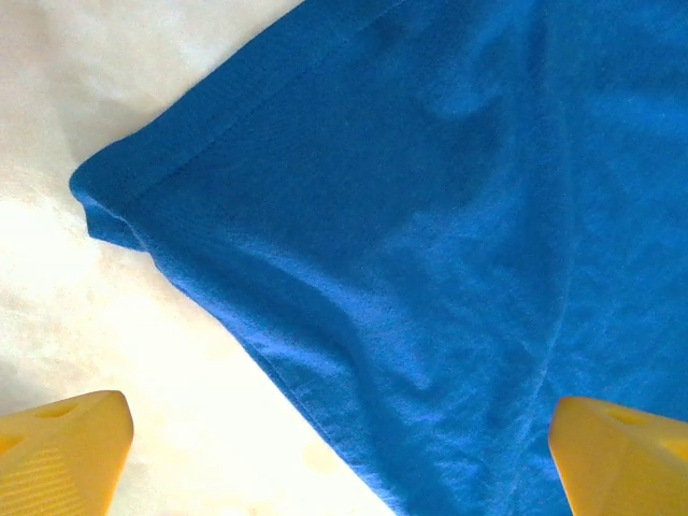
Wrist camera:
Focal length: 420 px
**What's the distance from my viewpoint to pixel (384,102)? No need to be exact. Spell it out.**
Sixteen centimetres.

**What's the distance from my viewpoint to pixel (48,349)? No need to be exact. Spell it out.**
Fifteen centimetres.

**What's the distance from my viewpoint to pixel (141,495)? No need to be exact. Spell it out.**
Eighteen centimetres.

